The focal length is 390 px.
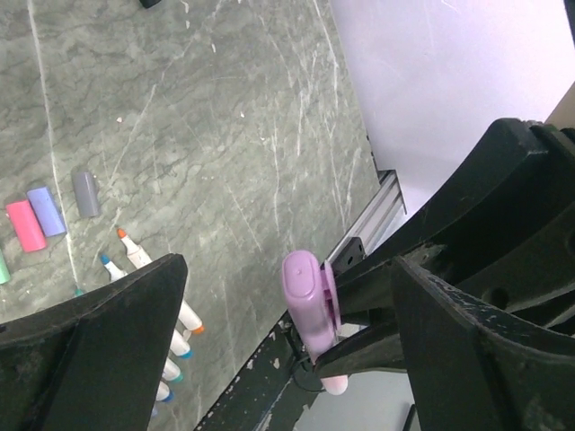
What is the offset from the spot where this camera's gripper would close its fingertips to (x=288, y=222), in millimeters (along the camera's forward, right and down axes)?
(300, 2, -11)

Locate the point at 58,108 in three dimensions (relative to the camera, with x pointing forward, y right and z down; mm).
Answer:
(261, -151, -71)

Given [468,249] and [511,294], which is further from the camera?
[468,249]

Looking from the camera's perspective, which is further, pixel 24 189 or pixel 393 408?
pixel 393 408

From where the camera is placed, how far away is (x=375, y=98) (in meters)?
0.643

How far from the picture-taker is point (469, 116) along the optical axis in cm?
58.1

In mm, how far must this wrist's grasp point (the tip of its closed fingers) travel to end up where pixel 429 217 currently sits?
62

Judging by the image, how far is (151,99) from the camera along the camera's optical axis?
1.034 feet

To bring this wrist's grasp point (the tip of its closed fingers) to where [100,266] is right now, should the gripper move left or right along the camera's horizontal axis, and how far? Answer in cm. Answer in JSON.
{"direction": "left", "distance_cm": 13.2}

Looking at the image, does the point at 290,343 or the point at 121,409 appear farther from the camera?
the point at 290,343

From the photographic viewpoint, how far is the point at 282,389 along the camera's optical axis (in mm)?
423

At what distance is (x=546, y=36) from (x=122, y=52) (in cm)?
50.5

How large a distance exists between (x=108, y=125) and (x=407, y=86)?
47.5 cm

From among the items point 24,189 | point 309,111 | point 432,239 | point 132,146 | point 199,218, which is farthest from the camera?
point 309,111

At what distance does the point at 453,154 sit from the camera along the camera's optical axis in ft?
2.054

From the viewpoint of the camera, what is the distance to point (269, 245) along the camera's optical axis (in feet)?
1.384

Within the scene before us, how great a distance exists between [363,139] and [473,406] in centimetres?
56.7

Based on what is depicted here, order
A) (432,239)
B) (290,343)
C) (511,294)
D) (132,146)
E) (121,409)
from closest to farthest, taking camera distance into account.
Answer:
(121,409) → (511,294) → (432,239) → (132,146) → (290,343)

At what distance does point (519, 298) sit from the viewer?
0.127 meters

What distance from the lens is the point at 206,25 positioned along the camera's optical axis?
365 mm

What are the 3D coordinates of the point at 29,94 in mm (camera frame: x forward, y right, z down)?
(247, -162, -76)

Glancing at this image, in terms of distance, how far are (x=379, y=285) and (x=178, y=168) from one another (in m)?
0.226

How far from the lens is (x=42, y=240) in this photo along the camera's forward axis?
0.241 metres

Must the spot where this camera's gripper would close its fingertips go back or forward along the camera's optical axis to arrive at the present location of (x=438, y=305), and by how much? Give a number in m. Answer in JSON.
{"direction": "back", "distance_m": 0.057}

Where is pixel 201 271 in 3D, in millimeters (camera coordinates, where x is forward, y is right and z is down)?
(347, -76, 50)

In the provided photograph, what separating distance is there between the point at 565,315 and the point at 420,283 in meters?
0.069

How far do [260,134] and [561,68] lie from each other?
40.9cm
